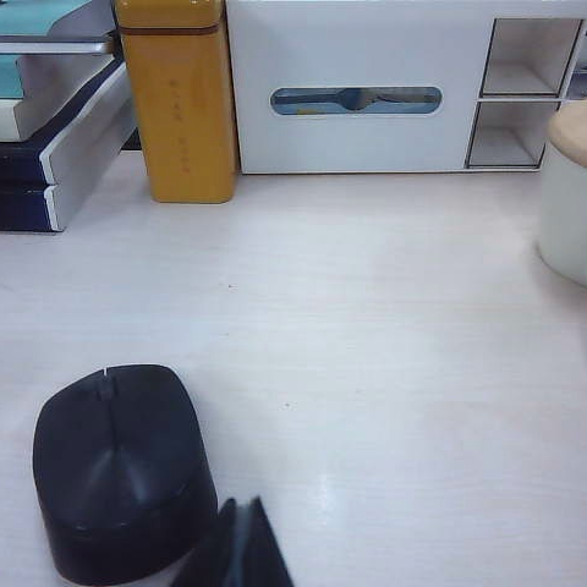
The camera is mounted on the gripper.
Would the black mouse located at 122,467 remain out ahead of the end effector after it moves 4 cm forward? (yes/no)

Yes.

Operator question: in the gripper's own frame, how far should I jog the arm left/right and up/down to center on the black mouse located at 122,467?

Left: 5.4 cm, then down: 7.5 cm.

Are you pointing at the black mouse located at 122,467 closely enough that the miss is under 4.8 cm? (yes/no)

No.

